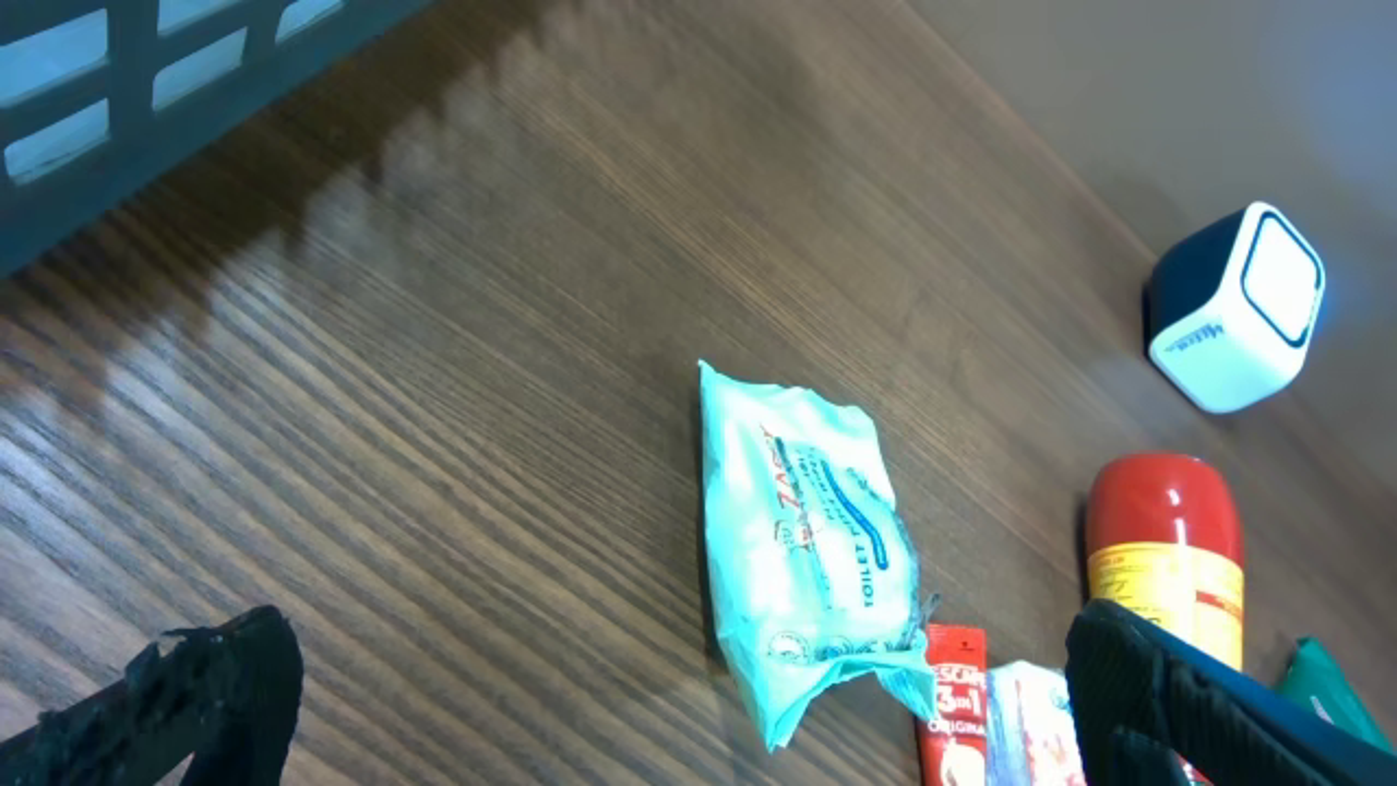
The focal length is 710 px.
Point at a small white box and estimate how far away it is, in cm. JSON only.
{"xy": [1238, 276], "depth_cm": 46.6}
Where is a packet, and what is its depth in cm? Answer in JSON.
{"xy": [813, 557], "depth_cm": 20.9}
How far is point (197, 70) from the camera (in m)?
0.153
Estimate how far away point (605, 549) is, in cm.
21.5
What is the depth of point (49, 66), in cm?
11.8
